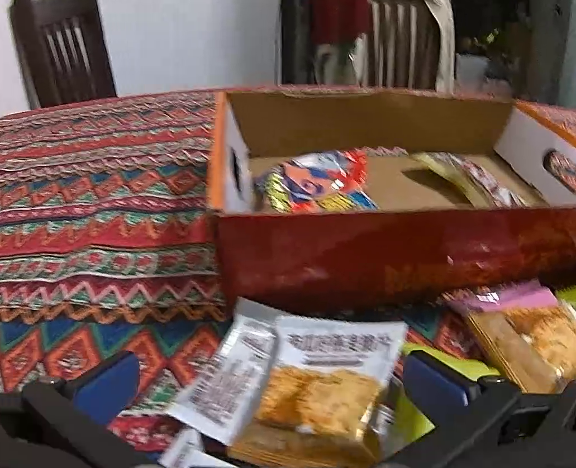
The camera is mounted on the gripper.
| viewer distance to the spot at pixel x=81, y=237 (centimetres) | 29.5 |
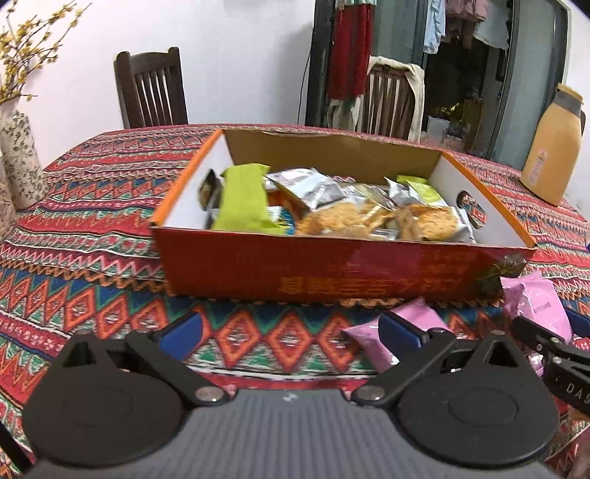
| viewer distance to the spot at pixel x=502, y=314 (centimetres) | 20.6 |
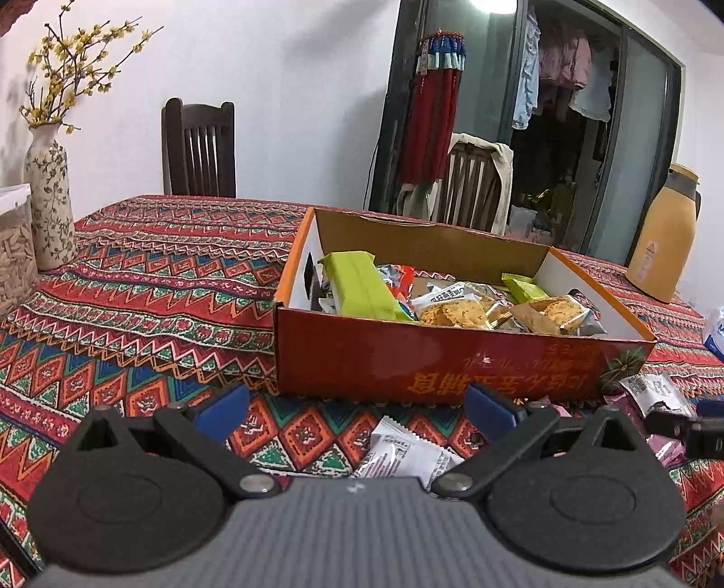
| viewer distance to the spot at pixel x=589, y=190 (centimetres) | 289.9 |
